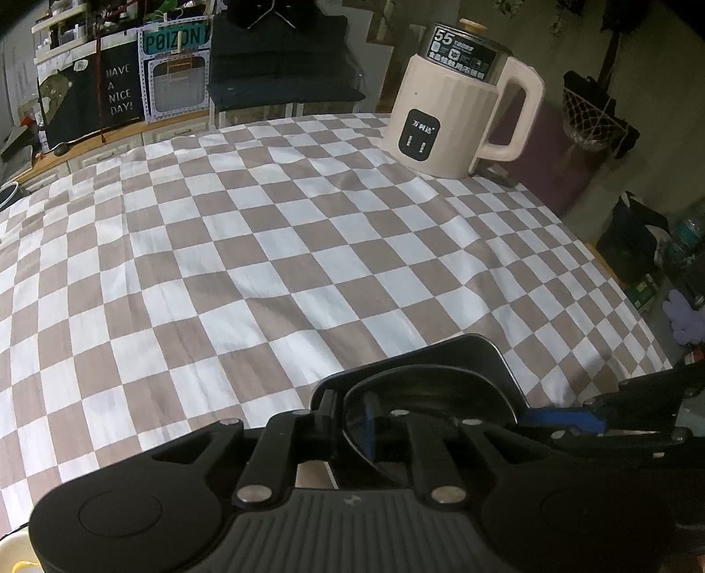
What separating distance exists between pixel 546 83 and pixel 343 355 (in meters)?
2.351

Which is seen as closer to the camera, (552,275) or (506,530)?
(506,530)

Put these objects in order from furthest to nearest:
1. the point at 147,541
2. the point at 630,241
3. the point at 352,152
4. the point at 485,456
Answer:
the point at 630,241 > the point at 352,152 > the point at 485,456 > the point at 147,541

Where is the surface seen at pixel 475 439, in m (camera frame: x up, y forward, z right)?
(-0.032, 0.082, 0.034)

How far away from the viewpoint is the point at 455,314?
288 millimetres

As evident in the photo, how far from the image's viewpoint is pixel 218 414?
0.658 feet

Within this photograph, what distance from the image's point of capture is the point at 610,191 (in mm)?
1433

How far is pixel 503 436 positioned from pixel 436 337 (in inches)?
7.46

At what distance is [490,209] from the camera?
40.5 centimetres

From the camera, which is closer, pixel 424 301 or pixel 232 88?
pixel 424 301

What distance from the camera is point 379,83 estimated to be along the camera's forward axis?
185.6 cm

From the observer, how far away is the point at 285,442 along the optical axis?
83 millimetres

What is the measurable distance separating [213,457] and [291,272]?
221 mm

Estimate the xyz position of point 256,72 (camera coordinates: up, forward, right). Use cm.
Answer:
(135.7, 136.4, -51.8)

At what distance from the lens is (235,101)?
1251 millimetres

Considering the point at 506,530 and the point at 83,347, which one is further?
the point at 83,347

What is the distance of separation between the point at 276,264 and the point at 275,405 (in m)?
0.126

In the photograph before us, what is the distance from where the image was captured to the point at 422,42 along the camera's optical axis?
30.5 centimetres

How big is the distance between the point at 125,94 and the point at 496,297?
1990mm

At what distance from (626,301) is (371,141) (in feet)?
1.525

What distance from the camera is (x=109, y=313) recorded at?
219 millimetres

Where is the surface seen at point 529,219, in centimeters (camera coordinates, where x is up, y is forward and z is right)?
(15.1, 41.8, 26.1)

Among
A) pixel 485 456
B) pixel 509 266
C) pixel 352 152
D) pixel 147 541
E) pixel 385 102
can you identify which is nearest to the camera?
pixel 147 541
